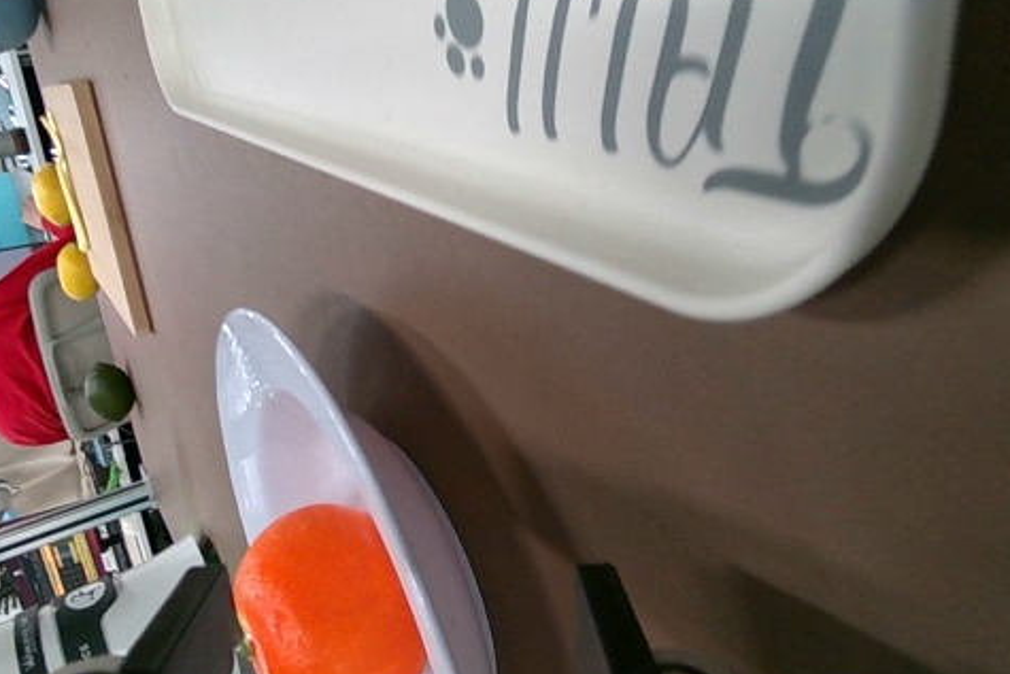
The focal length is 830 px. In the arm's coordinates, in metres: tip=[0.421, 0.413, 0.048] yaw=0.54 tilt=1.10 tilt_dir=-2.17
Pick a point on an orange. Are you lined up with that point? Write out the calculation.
Orange: pixel (320, 600)
Spot straight below the gripper: (591, 510)
Error right in the picture ≈ -0.068 m
Error up in the picture ≈ -0.070 m
Picture right, in the arm's axes = (cos(yaw), sin(yaw)) = (cos(0.54), sin(0.54)) = (0.858, 0.514)
Picture up, in the arm's axes = (-sin(yaw), cos(yaw)) = (-0.514, 0.858)
Move = error right × picture right + error up × picture up = -0.068 × (0.858, 0.514) + (-0.070) × (-0.514, 0.858) = (-0.022, -0.095) m
New position = tip + move = (0.421, 0.413) + (-0.022, -0.095) = (0.399, 0.318) m
Length of the move = √((-0.022)² + (-0.095)²) = 0.098 m
Lined up (within 0.02 m)? 0.098 ≥ 0.02, so no
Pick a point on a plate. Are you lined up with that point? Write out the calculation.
Plate: pixel (296, 449)
Spot straight below the gripper: (591, 510)
Error right in the picture ≈ -0.150 m
Error up in the picture ≈ -0.078 m, after correcting for the viewing angle (in raw pixels, the point is above the landing spot)
Picture right, in the arm's axes = (cos(yaw), sin(yaw)) = (cos(0.54), sin(0.54)) = (0.858, 0.514)
Picture up, in the arm's axes = (-sin(yaw), cos(yaw)) = (-0.514, 0.858)
Move = error right × picture right + error up × picture up = -0.150 × (0.858, 0.514) + (-0.078) × (-0.514, 0.858) = (-0.089, -0.144) m
New position = tip + move = (0.421, 0.413) + (-0.089, -0.144) = (0.332, 0.269) m
Length of the move = √((-0.089)² + (-0.144)²) = 0.169 m
Lined up (within 0.02 m)? 0.169 ≥ 0.02, so no
